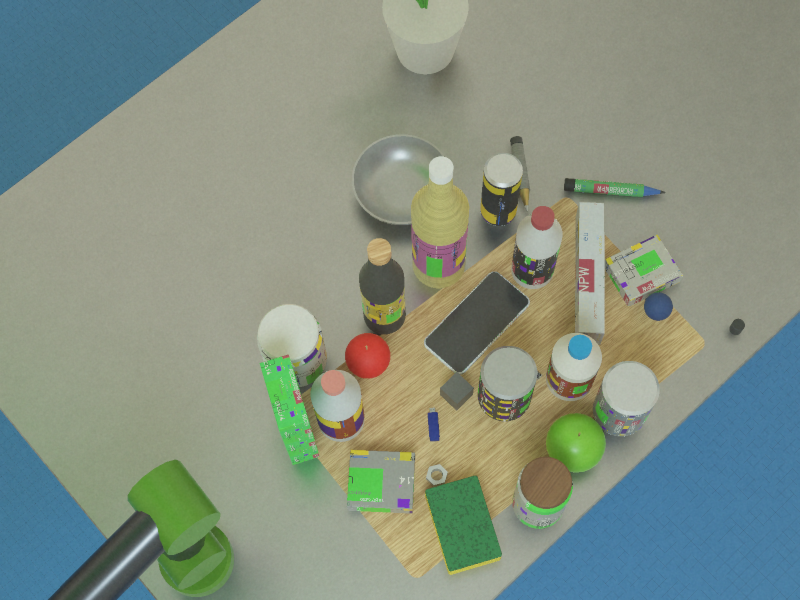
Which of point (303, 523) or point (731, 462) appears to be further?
point (731, 462)

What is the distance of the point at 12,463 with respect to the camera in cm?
247.7

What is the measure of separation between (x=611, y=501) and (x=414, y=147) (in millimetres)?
901

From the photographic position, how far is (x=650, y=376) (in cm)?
165.4

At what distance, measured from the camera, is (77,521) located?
2.433 meters

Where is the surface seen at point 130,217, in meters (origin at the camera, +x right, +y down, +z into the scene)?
(-0.395, -0.121, 1.873)

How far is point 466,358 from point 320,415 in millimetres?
242

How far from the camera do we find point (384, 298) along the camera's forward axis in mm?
1670

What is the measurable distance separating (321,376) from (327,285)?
8.60 inches

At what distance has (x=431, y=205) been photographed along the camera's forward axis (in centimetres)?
161.9

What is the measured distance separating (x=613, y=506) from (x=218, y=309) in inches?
38.39

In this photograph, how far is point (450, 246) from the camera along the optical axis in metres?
1.691

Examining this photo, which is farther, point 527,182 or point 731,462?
point 731,462

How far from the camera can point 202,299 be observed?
71.81 inches

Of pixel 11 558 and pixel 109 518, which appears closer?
pixel 109 518

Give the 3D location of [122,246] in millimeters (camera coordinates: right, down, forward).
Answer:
(-403, -78, 1857)

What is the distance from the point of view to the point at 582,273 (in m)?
1.775
